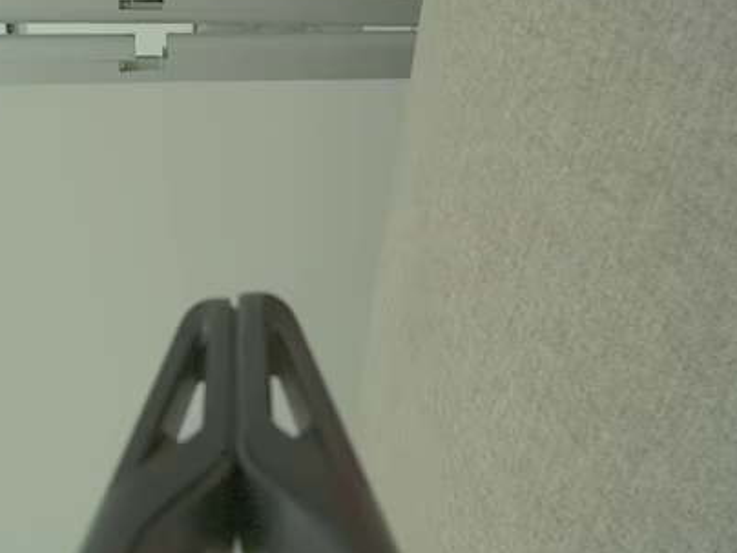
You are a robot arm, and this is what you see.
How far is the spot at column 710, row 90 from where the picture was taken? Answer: 206 mm
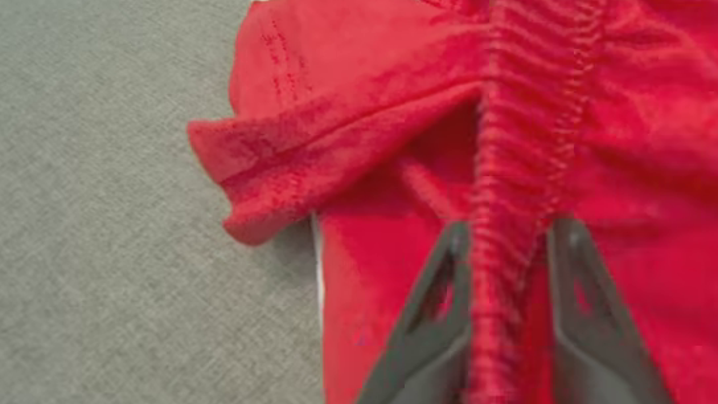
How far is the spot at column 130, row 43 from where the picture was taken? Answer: 289 mm
